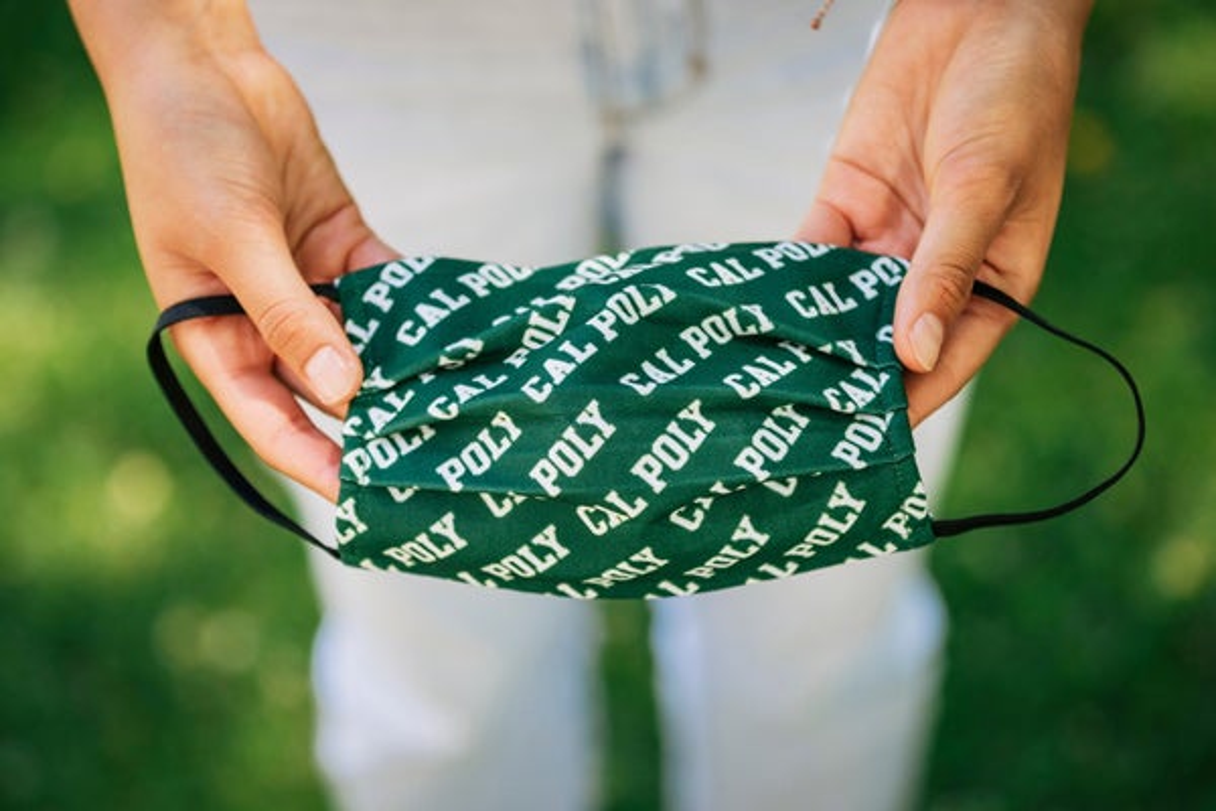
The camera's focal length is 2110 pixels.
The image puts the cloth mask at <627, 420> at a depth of 64 cm.
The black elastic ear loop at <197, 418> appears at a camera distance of 69 cm.
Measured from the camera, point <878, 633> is 83 cm away.
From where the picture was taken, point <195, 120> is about 68 cm away.
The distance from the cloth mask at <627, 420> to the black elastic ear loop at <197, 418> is 15 cm.
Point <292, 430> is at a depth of 68 cm.
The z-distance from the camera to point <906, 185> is 72 cm.
